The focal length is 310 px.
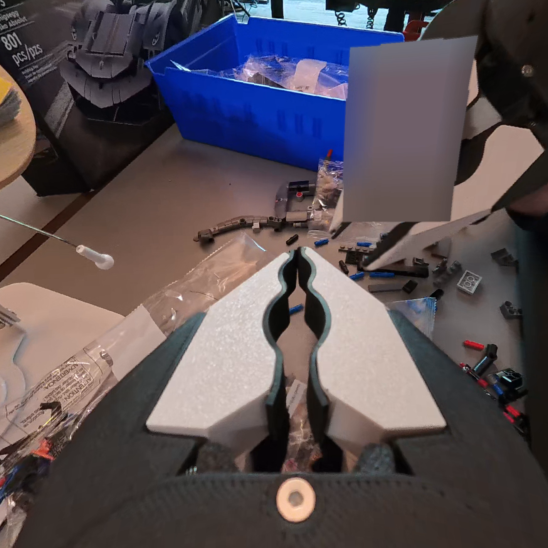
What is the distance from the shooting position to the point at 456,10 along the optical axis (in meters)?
0.139

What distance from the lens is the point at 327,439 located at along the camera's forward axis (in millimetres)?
207

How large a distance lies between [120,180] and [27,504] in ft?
1.194

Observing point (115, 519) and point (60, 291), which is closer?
point (115, 519)

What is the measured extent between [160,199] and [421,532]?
42.6 cm

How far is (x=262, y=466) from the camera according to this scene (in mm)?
193

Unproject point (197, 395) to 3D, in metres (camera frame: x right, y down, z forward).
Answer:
(-0.017, 0.028, 0.070)

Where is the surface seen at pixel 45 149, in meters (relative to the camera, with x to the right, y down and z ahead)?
(-0.259, -0.141, 0.383)

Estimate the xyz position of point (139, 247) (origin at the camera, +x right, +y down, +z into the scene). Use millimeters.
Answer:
(-149, -28, 363)

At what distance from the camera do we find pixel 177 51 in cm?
44.8

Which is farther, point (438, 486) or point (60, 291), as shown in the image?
point (60, 291)

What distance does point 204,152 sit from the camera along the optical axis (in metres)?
0.471

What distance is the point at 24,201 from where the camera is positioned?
0.430m

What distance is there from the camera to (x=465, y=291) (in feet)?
0.942

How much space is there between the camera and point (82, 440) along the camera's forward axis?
0.209 ft

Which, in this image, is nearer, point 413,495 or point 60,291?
point 413,495

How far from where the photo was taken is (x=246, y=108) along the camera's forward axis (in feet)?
1.290

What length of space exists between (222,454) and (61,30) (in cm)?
45.9

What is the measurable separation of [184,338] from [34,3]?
415mm

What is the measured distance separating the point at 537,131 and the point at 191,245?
311 millimetres

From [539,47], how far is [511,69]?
0.016 m
